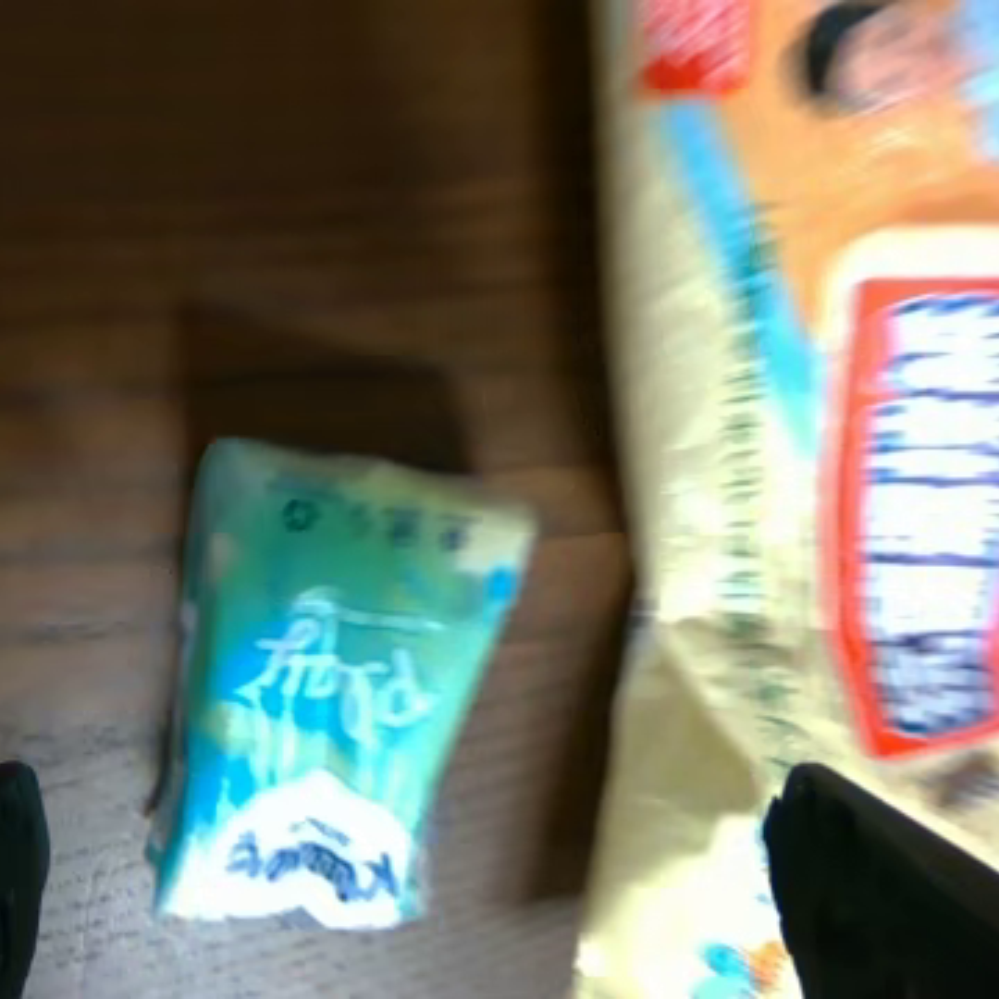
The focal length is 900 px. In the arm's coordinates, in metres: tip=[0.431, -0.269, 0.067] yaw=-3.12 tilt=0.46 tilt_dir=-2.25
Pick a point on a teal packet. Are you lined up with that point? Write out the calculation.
Teal packet: pixel (353, 553)
Going straight down, the gripper lands at: (319, 712)
Gap right in the picture ≈ 0.005 m
Gap up in the picture ≈ 0.023 m
Picture right, in the arm's axes = (cos(yaw), sin(yaw)) = (cos(-3.12), sin(-3.12)) = (-1.000, -0.022)
Picture up, in the arm's axes = (-sin(yaw), cos(yaw)) = (0.022, -1.000)
Move = gap right × picture right + gap up × picture up = 0.005 × (-1.000, -0.022) + 0.023 × (0.022, -1.000) = (-0.004, -0.023) m
Goal = tip + move = (0.431, -0.269) + (-0.004, -0.023) = (0.427, -0.292) m
Distance to move = √((-0.004)² + (-0.023)²) = 0.023 m
Lined up (within 0.02 m)? 0.023 ≥ 0.02, so no
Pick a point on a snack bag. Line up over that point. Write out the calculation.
Snack bag: pixel (903, 167)
Going straight down, the gripper lands at: (319, 712)
Gap right in the picture ≈ 0.087 m
Gap up in the picture ≈ 0.080 m
Picture right, in the arm's axes = (cos(yaw), sin(yaw)) = (cos(-3.12), sin(-3.12)) = (-1.000, -0.022)
Picture up, in the arm's axes = (-sin(yaw), cos(yaw)) = (0.022, -1.000)
Move = gap right × picture right + gap up × picture up = 0.087 × (-1.000, -0.022) + 0.080 × (0.022, -1.000) = (-0.085, -0.082) m
Goal = tip + move = (0.431, -0.269) + (-0.085, -0.082) = (0.346, -0.351) m
Distance to move = √((-0.085)² + (-0.082)²) = 0.118 m
Lined up before moving (within 0.02 m)? 0.118 ≥ 0.02, so no
